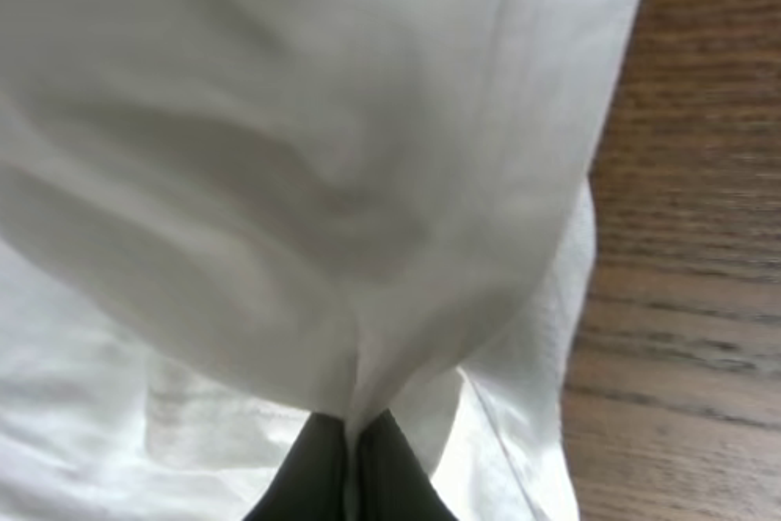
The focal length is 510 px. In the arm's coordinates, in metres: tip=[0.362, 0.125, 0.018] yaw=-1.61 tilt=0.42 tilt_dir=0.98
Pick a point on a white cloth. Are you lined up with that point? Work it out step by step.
White cloth: pixel (265, 142)
Where the gripper would land: (384, 372)
Offset right in the picture: about -0.029 m
Offset up in the picture: about 0.050 m
Picture right, in the arm's axes = (cos(yaw), sin(yaw)) = (cos(-1.61), sin(-1.61)) = (-0.039, -0.999)
Picture up, in the arm's axes = (-sin(yaw), cos(yaw)) = (0.999, -0.039)
Move = offset right * picture right + offset up * picture up = -0.029 * (-0.039, -0.999) + 0.050 * (0.999, -0.039) = (0.051, 0.027) m
Target = tip + move = (0.362, 0.125) + (0.051, 0.027) = (0.413, 0.152) m
Distance to move = sqrt(0.051^2 + 0.027^2) = 0.058 m
Lined up (within 0.02 m)? 0.058 >= 0.02, so no
